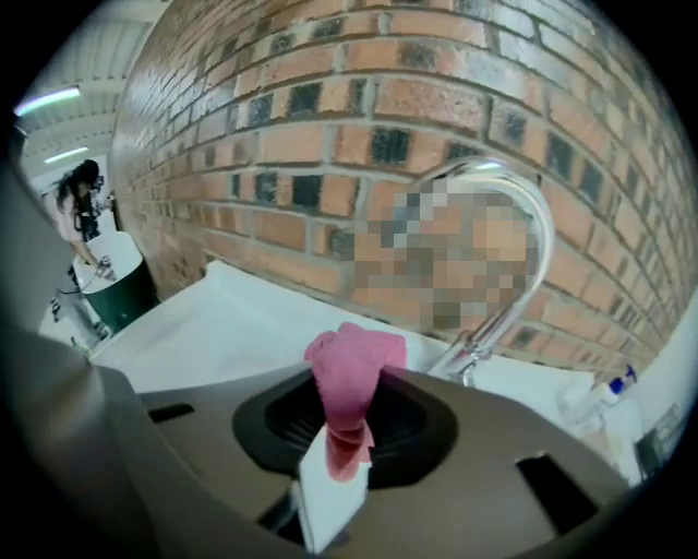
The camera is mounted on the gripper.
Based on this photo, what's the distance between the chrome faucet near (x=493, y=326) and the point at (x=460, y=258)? 8.7 cm
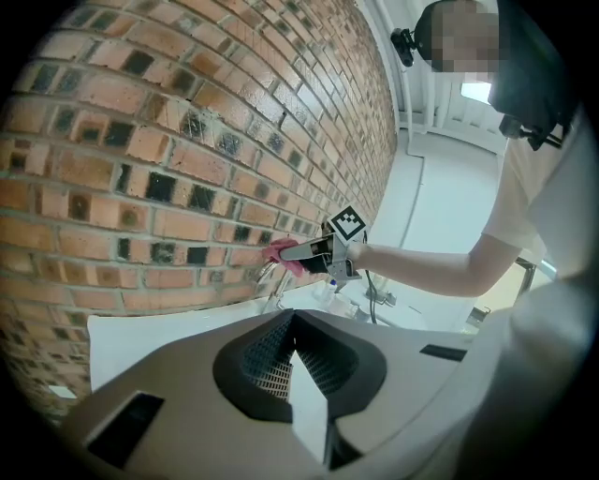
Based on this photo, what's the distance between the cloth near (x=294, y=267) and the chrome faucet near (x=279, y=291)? 17.3 cm
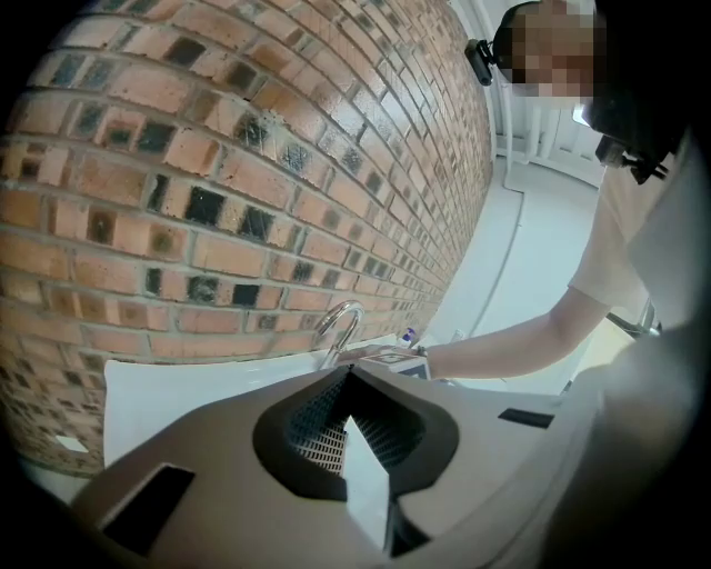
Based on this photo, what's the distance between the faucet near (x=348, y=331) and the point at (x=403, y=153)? 48.8 cm
